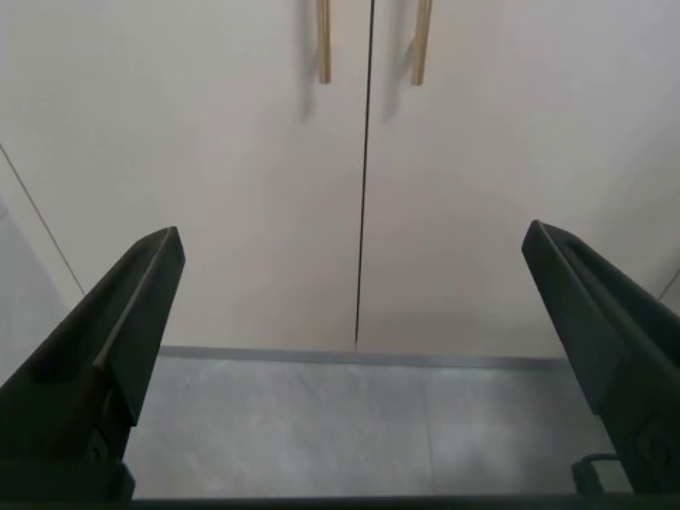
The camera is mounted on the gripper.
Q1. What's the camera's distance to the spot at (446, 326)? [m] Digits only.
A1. 0.746

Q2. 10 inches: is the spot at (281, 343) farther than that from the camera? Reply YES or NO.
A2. YES.

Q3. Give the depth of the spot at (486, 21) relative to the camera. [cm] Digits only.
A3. 44.5

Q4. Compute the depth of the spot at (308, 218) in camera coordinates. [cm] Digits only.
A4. 60.5

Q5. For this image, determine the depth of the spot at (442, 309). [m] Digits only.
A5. 0.718

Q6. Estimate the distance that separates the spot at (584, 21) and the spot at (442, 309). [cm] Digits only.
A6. 41.8

